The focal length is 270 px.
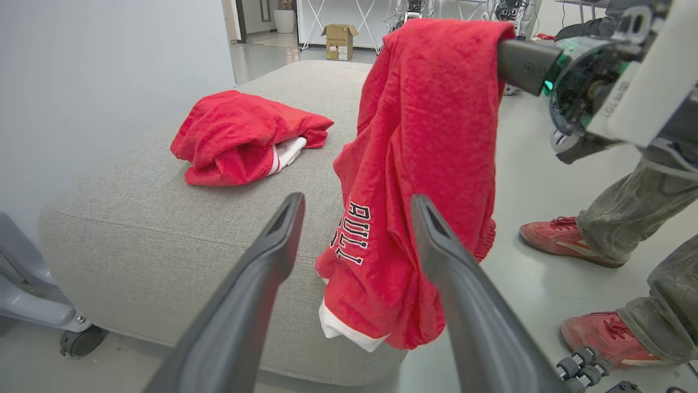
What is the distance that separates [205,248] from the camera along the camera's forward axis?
0.300 meters

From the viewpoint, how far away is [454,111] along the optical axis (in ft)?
0.467

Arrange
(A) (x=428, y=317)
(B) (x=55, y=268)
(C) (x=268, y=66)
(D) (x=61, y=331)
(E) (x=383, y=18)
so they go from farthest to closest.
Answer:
(E) (x=383, y=18) > (C) (x=268, y=66) > (D) (x=61, y=331) > (B) (x=55, y=268) > (A) (x=428, y=317)

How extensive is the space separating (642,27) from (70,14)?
34.80 inches

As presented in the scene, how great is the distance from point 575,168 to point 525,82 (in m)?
1.405

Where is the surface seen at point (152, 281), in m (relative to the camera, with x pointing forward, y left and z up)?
(0.312, 0.233, -0.111)

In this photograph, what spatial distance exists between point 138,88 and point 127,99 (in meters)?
0.046

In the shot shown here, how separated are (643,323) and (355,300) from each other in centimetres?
60.5

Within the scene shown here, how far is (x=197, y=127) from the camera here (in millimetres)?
303

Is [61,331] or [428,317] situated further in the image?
[61,331]

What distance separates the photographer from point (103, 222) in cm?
31.9

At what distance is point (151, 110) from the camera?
0.764 m

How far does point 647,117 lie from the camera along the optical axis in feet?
0.337

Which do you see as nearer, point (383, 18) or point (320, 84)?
point (320, 84)

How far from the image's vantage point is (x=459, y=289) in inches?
2.78

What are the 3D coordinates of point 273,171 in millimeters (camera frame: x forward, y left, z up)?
(356, 100, 23)

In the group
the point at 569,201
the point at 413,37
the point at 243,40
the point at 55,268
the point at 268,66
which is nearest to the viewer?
the point at 413,37

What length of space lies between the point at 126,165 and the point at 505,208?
102.8 centimetres

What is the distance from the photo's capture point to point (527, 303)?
0.620 metres

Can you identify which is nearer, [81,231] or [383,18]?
[81,231]

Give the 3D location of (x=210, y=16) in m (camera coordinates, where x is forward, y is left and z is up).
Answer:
(0.935, 0.494, 0.618)

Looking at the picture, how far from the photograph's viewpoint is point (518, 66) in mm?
131
